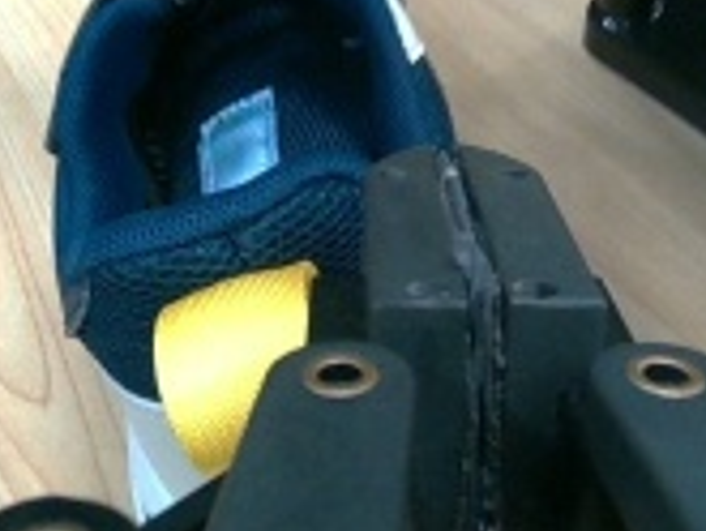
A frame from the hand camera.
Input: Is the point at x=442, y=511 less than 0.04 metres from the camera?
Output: No
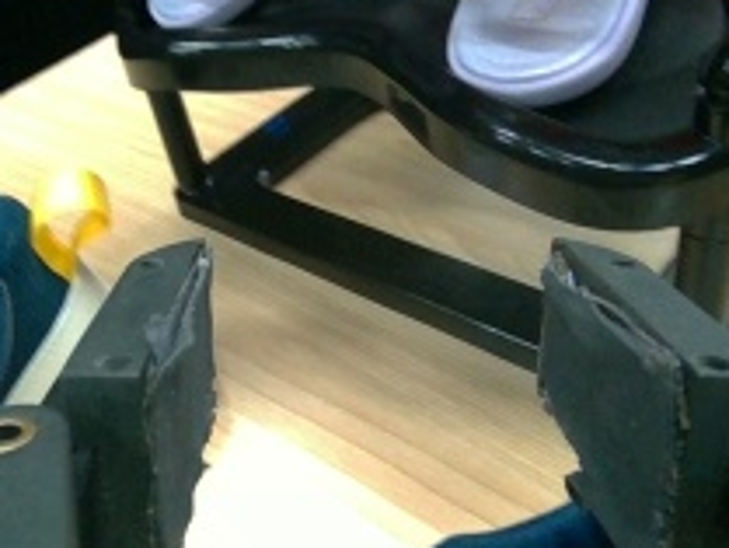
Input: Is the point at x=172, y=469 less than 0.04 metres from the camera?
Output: No
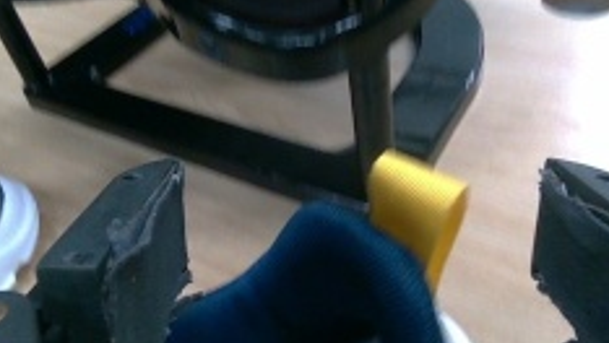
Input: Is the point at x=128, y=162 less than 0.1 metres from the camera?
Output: No
